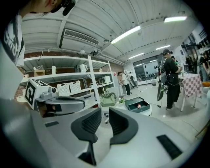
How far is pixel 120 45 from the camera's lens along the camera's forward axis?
2.325 m

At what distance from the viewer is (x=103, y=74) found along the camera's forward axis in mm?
1863

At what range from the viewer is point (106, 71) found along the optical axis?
2.868m

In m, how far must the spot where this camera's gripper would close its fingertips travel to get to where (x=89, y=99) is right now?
1.120

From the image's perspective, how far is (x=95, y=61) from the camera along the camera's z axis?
1.520m

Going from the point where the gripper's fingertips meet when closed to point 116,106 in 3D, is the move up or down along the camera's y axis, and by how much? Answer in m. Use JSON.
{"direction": "down", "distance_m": 0.315}

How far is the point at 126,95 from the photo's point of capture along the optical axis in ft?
9.247

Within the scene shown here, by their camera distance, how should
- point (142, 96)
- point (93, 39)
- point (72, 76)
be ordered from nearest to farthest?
point (72, 76), point (93, 39), point (142, 96)

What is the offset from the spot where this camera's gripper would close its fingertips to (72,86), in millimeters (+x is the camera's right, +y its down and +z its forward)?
(-712, 19, 860)

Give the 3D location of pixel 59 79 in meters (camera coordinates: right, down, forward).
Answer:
(-1.246, -0.089, 1.080)

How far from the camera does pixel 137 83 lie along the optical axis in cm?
388.9

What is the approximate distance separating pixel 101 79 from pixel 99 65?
0.615 meters

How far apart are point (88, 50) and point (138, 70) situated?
4.641 metres

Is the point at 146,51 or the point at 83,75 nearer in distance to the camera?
the point at 83,75

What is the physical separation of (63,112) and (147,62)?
5752 mm

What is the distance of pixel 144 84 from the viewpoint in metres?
3.910

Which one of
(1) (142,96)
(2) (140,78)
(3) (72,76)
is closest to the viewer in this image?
(3) (72,76)

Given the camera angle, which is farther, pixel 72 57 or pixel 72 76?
pixel 72 76

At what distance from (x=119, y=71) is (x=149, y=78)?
2.986 metres

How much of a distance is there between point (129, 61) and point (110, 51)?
9.251 ft

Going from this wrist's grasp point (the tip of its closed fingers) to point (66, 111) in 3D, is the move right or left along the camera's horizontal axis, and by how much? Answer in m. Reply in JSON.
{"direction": "left", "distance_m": 0.087}

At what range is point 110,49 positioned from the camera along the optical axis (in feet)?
8.306

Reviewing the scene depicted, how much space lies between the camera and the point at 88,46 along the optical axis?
5.163ft

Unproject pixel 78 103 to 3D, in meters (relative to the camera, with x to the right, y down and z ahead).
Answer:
(-0.070, 0.053, 0.113)

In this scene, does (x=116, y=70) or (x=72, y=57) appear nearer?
(x=72, y=57)

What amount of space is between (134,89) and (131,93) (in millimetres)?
776

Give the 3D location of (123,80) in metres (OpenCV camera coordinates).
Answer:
(1.075, -0.170, 2.782)
